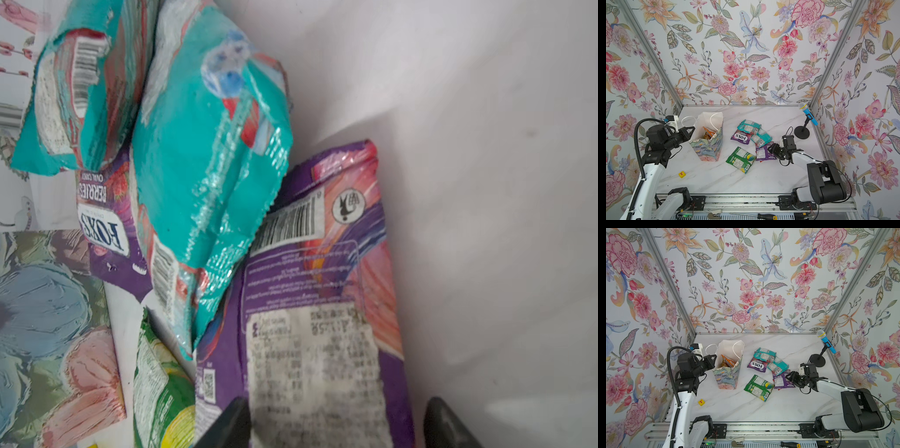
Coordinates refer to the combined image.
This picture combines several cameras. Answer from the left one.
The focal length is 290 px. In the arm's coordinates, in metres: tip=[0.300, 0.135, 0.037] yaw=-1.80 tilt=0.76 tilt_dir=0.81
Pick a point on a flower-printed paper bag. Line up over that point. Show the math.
Flower-printed paper bag: at (9, 317)
Going straight down, the gripper lands at: (331, 413)
Gap right in the picture ≈ -0.331 m
Gap up in the picture ≈ -0.028 m, ignoring height (the point only appears above the landing spot because of the viewpoint)
Picture right, in the arm's axes = (cos(yaw), sin(yaw)) = (cos(-1.80), sin(-1.80)) = (-0.227, -0.974)
Picture up, in the arm's axes = (-sin(yaw), cos(yaw)) = (0.974, -0.227)
Move = gap right * picture right + gap up * picture up = -0.331 * (-0.227, -0.974) + (-0.028) * (0.974, -0.227) = (0.048, 0.329) m
Target = tip + move = (0.300, 0.135) + (0.048, 0.329) = (0.348, 0.464) m
Length of the move = sqrt(0.048^2 + 0.329^2) = 0.332 m
Already lined up (within 0.02 m)? 0.332 >= 0.02, so no
